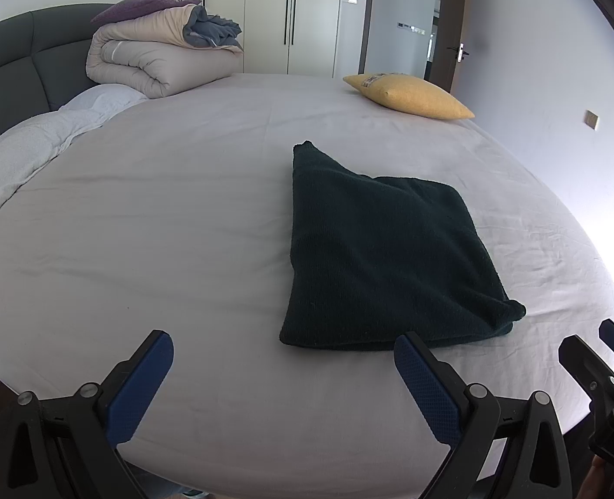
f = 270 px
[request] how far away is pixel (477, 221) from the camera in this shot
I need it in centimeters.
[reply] Approximately 34.9 centimeters.
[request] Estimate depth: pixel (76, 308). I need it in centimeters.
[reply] 18.5 centimeters.
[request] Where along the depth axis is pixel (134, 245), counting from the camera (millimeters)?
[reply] 254 millimeters from the camera.
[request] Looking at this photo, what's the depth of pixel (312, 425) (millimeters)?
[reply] 149 millimeters from the camera.
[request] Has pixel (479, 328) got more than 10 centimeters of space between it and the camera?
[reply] Yes.
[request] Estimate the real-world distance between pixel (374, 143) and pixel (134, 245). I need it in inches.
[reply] That's roughly 19.2 inches.
